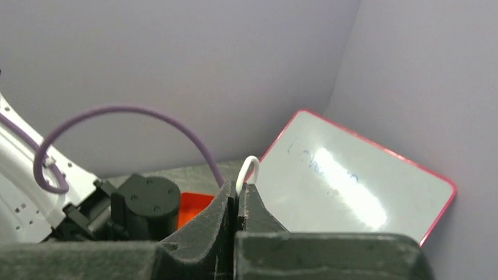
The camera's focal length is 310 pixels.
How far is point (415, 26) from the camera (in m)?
0.68
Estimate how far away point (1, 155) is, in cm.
34.3
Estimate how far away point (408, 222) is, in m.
0.64
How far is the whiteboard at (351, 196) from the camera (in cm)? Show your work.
Physical size ~ 41.2 cm
Edge pixels: (266, 154), (427, 234)
Apparent size = sqrt((427 - 266)**2 + (234 - 154)**2) = 180 px
Distance = focal length * physical size / apparent size = 310 * 41.2 / 180 = 71.0 cm
